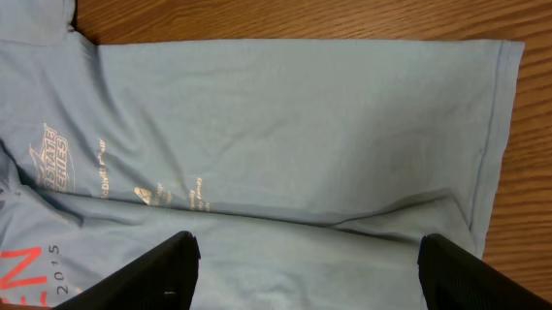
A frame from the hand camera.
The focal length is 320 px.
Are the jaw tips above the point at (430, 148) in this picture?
no
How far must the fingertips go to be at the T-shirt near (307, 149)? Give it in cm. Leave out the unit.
19.0
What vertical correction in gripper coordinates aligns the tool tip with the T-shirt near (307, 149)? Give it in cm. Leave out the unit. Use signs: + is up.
-5.9
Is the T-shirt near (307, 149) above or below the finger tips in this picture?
above
